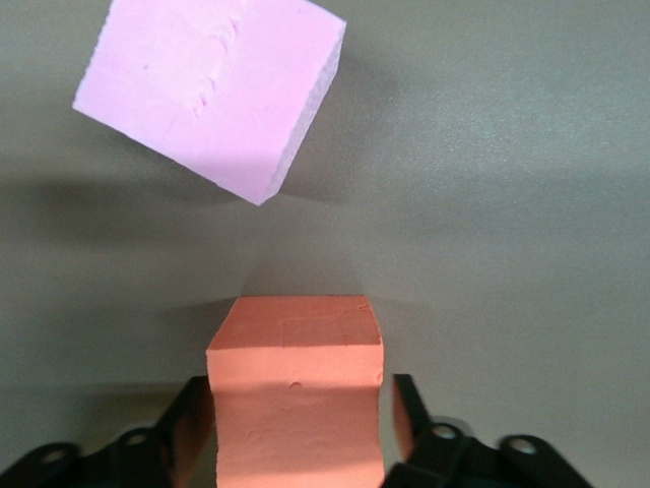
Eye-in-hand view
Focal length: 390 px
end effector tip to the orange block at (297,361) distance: 1.3 inches
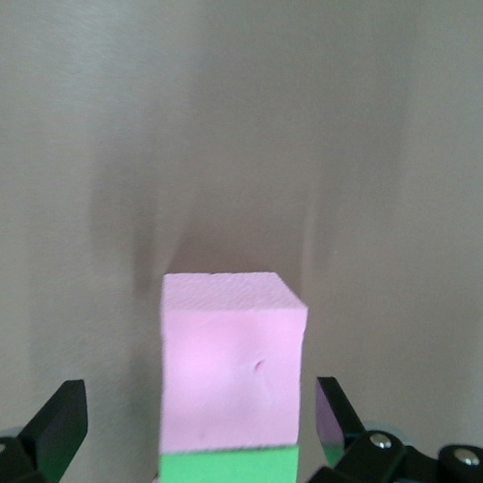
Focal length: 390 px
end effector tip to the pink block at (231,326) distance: 1.2 inches
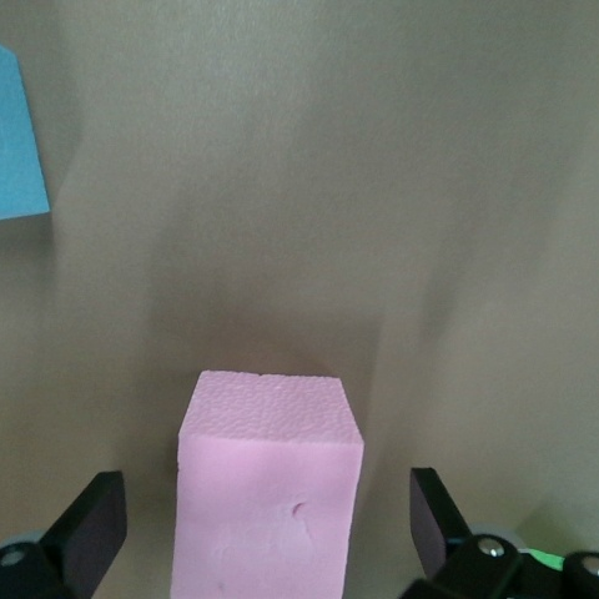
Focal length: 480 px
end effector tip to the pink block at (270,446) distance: 0.8 inches
